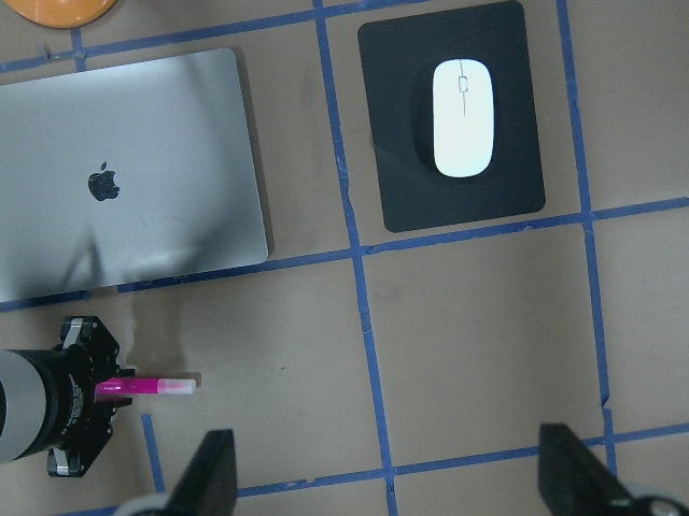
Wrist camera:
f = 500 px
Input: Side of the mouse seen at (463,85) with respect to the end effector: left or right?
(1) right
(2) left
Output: (1) right
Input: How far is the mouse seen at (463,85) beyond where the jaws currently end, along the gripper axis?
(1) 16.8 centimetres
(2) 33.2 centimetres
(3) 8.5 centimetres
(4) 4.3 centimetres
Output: (2) 33.2 centimetres
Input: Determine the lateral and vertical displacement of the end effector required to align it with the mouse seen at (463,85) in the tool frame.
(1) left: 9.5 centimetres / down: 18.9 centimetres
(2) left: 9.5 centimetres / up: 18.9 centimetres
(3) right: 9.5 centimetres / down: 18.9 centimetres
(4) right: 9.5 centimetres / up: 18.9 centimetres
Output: (4) right: 9.5 centimetres / up: 18.9 centimetres
